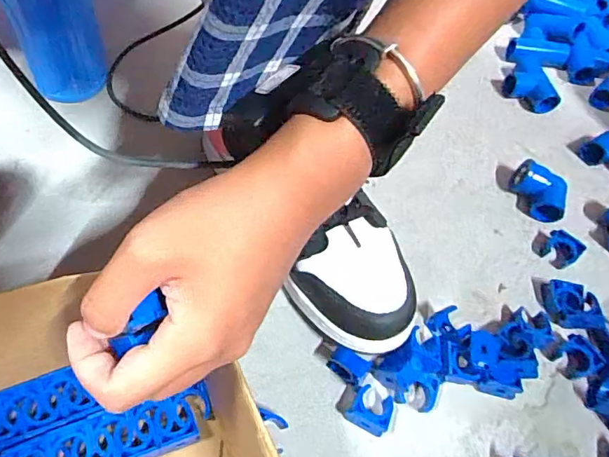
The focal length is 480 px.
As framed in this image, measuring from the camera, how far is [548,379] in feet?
1.299

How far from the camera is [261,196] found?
191 millimetres

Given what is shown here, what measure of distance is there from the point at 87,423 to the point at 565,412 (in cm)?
33.9

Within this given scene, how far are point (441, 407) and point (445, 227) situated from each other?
16.0 cm

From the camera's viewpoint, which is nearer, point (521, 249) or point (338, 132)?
point (338, 132)

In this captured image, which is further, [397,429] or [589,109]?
[589,109]

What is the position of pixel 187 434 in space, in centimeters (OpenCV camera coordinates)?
(-7.7, 13.3, 30.2)

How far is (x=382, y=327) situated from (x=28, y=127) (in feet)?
1.210

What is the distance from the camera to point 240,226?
189 mm

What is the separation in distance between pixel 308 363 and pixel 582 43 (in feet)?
1.664

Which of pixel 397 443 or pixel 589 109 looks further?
pixel 589 109

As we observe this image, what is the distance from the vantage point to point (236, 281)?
0.624 ft

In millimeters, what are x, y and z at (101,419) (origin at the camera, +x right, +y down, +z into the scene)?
(-132, 123, 294)

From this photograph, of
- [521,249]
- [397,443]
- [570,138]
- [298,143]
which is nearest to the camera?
[298,143]

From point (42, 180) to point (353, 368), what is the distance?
0.308 metres

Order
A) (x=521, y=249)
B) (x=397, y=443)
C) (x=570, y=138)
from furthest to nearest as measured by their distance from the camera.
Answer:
(x=570, y=138) → (x=521, y=249) → (x=397, y=443)

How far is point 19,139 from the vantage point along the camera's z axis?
0.417 m

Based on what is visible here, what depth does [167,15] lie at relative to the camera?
24.32 inches

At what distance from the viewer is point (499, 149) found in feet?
1.730

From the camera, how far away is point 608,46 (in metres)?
0.635

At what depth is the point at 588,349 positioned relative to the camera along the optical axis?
0.399 metres

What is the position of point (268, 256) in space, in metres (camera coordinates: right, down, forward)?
(-0.016, 0.012, 0.200)

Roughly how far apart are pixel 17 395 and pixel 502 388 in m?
0.336
